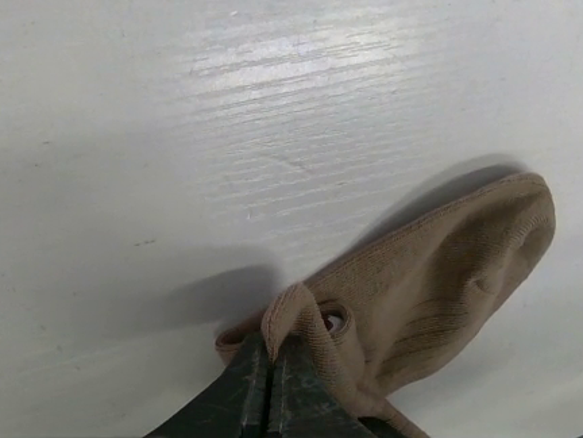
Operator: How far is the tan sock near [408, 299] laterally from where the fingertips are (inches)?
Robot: Around 1.7 inches right.
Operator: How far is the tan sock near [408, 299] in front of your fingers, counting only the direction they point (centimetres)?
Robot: 2.6 centimetres ahead.
